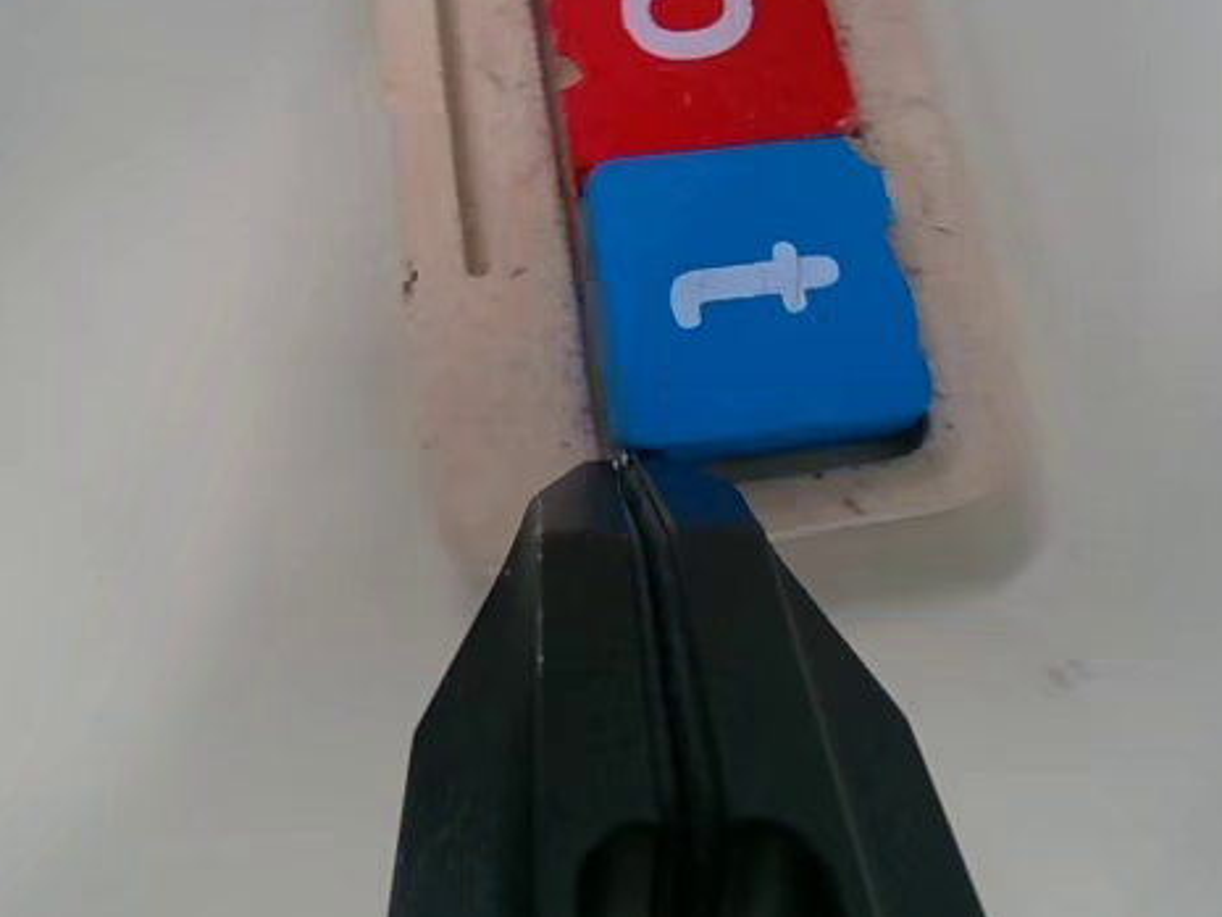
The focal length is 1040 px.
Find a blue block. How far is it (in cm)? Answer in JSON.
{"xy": [758, 327], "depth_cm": 10.0}
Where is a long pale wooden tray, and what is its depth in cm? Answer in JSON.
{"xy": [508, 421], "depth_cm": 10.6}
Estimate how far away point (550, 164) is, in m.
0.11
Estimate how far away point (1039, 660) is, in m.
0.11
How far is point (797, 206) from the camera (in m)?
0.10
